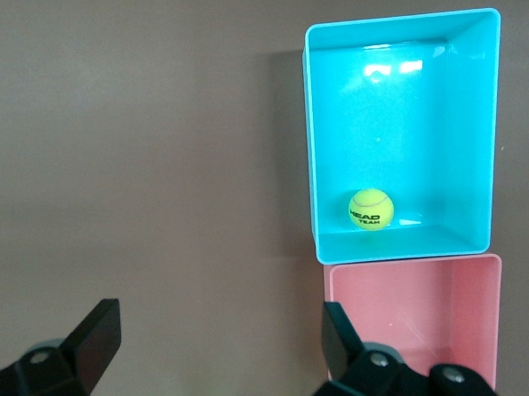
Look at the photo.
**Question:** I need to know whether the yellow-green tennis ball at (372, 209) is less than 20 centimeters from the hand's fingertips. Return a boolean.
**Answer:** False

